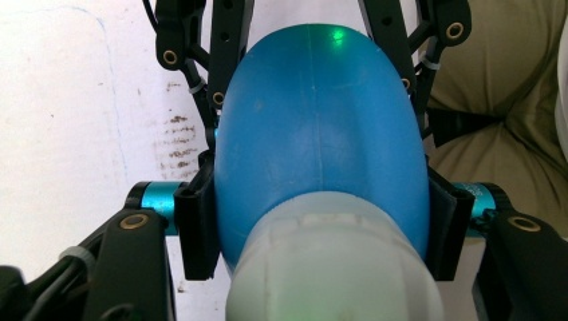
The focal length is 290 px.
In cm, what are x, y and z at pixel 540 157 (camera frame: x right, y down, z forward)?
(34.6, -0.5, 38.9)

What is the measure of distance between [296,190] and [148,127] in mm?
264

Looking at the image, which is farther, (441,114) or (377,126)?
(441,114)

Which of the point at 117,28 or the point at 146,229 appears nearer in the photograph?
the point at 146,229

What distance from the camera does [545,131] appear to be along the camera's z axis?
0.38 metres

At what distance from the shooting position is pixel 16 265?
12.16 inches

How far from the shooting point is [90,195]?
29.9 centimetres

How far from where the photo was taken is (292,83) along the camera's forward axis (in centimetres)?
6.9

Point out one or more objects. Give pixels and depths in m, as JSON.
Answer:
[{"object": "white cap", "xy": [335, 274], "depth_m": 0.052}]

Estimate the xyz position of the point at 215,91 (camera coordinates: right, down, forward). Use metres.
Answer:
(-0.027, -0.027, 0.114)

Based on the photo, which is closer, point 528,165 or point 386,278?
point 386,278

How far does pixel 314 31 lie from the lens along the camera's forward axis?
0.07 m

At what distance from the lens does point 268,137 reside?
0.07 metres

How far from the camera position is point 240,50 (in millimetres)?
111

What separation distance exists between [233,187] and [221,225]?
1.3 centimetres

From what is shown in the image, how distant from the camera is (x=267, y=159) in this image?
71mm

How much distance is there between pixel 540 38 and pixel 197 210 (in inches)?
19.15

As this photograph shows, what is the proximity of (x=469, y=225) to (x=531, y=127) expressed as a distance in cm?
42.6
